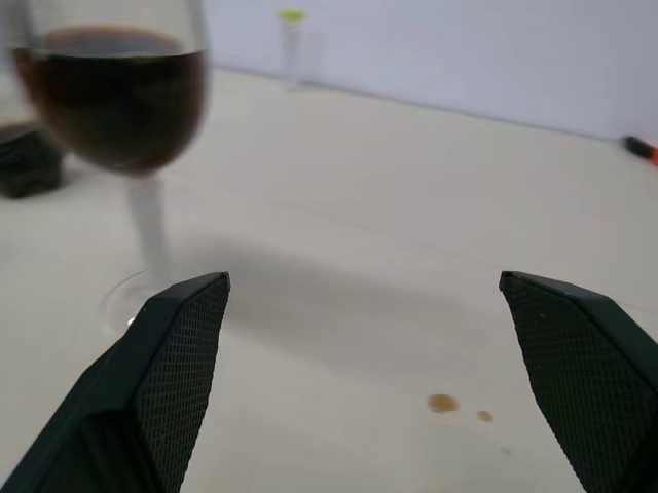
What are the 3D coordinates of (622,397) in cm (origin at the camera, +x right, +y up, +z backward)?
(4.6, -2.4, -6.2)

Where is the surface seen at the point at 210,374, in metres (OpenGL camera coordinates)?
(-0.025, -0.029, -0.089)

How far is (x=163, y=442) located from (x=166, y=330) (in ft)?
0.06

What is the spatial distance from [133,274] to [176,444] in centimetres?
21.1

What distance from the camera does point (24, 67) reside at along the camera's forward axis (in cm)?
14.2

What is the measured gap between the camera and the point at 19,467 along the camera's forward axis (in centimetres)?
5.2

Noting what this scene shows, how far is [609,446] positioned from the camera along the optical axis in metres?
0.07

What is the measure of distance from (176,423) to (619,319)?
0.08 m

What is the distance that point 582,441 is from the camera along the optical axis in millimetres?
71

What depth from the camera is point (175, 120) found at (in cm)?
16.7

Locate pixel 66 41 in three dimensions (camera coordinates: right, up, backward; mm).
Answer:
(-88, 70, -139)

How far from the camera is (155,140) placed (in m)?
0.17

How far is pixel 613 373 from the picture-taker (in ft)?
0.21

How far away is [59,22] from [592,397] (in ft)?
0.60

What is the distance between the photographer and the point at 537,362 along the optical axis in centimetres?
8.6

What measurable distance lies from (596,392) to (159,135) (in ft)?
0.54

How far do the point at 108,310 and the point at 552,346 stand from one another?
0.749 ft

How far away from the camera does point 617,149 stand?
0.55 m
